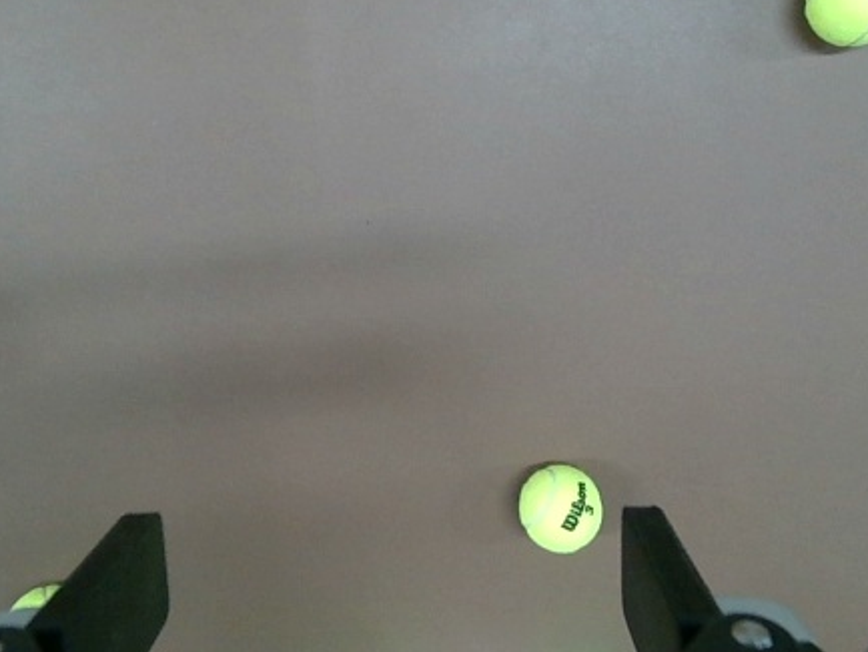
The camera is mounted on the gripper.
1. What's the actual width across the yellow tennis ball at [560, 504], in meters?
0.067 meters
